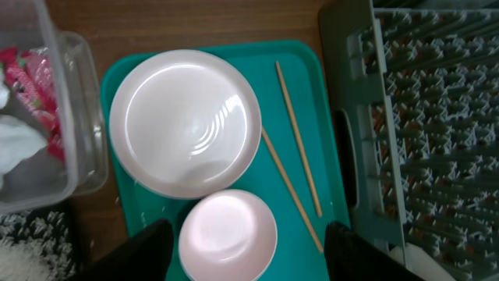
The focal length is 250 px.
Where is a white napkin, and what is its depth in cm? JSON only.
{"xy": [15, 144], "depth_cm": 26.7}
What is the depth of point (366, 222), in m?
0.368
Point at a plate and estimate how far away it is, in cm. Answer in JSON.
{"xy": [185, 121], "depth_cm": 33.4}
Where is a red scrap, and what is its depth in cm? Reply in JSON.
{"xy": [32, 74], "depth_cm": 26.8}
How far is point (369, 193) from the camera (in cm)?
35.6
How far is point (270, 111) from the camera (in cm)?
37.3
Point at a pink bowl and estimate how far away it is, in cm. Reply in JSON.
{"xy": [227, 236], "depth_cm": 34.4}
